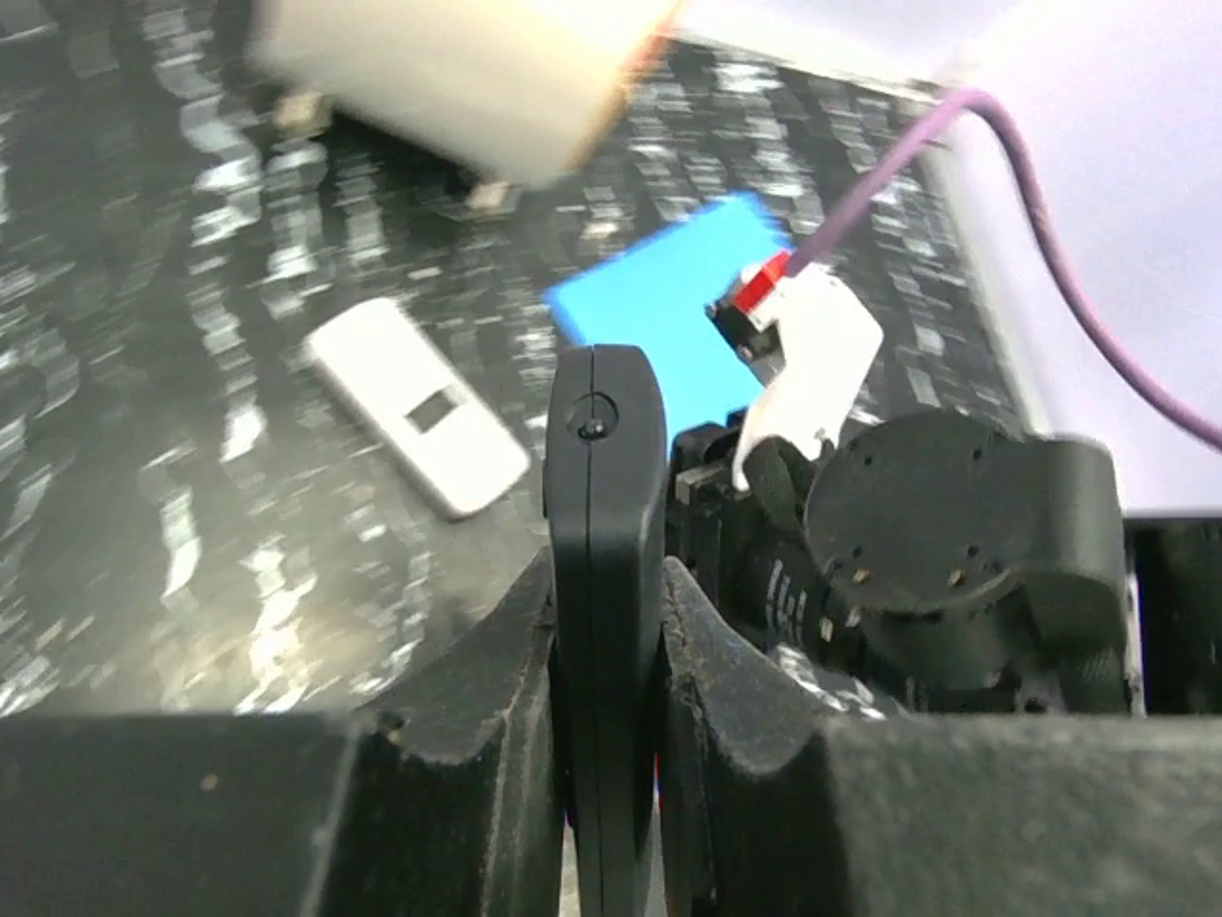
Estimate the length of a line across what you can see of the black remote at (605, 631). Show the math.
Real size: about 1.2 cm
Edges: (556, 631), (659, 631)
Apparent size = 659 - 556 = 103 px
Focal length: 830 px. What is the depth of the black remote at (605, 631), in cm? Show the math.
Depth = focal length * real size / apparent size = 830 * 1.2 / 103 = 9.7 cm
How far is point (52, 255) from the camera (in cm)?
40.5
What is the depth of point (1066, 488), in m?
0.18
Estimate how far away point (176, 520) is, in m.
0.40
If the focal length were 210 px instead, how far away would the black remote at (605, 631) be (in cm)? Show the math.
Depth = focal length * real size / apparent size = 210 * 1.2 / 103 = 2.4 cm
